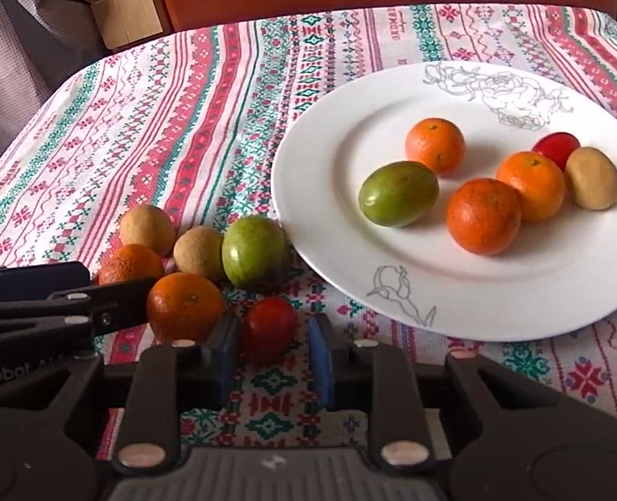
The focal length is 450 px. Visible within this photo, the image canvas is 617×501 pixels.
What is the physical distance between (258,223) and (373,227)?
0.052 meters

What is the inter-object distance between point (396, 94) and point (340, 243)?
12.8cm

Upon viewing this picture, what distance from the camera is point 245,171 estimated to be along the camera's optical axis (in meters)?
0.252

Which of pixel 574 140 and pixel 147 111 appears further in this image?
pixel 147 111

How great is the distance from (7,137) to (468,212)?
23.25 inches

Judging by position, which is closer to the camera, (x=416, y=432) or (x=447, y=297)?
(x=416, y=432)

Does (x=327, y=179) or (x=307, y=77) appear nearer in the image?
(x=327, y=179)

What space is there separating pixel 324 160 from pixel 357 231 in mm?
53

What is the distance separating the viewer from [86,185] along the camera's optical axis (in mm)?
271

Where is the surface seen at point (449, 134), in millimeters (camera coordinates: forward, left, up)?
(204, -69, 55)

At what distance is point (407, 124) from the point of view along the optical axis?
0.251m

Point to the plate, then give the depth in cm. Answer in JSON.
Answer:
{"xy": [598, 296], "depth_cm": 14.8}

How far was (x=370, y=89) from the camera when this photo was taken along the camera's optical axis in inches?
10.58

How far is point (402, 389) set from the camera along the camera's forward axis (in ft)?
0.264

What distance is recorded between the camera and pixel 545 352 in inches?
5.90

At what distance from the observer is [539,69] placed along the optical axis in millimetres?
283

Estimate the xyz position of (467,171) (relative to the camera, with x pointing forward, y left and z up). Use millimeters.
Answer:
(218, -82, 40)

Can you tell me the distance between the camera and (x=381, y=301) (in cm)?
16.4
